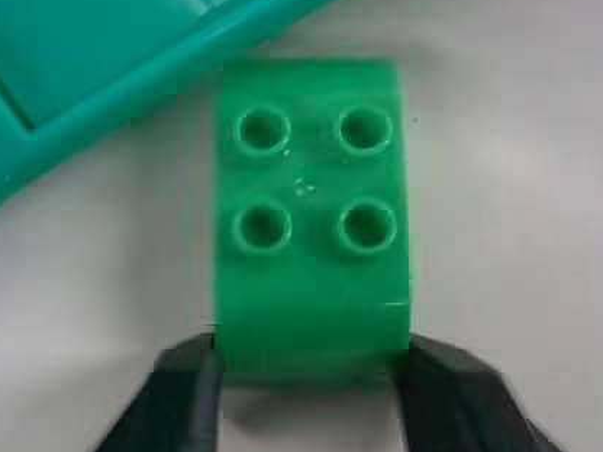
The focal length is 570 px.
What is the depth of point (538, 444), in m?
0.069
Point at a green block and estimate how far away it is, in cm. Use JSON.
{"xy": [313, 281], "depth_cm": 8.8}
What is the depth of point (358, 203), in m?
0.086
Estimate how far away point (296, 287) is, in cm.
8.8
